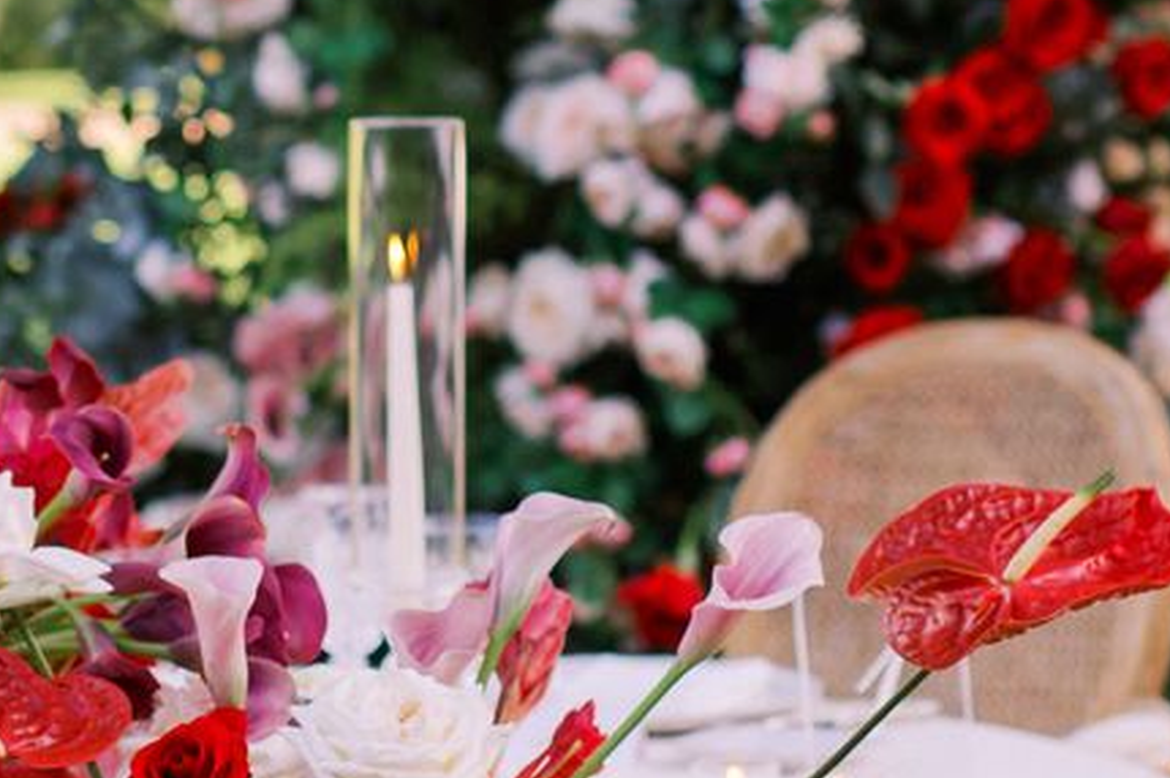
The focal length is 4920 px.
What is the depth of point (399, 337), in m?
3.035
